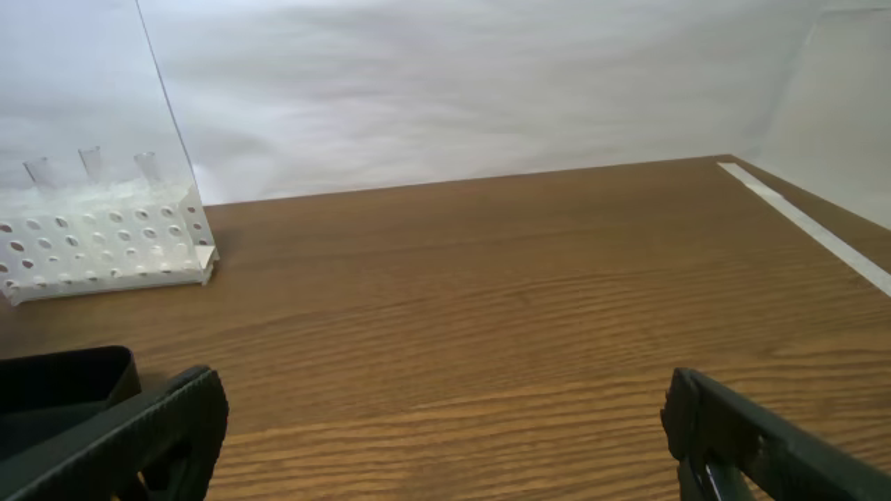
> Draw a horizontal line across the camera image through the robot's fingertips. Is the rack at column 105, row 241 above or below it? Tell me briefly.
In the camera image, the rack at column 105, row 241 is above the robot's fingertips.
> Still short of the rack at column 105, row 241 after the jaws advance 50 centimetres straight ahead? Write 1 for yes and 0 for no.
0
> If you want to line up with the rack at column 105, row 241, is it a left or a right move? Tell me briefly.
The rack at column 105, row 241? left.
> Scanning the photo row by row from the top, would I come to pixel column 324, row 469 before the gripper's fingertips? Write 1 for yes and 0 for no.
0.
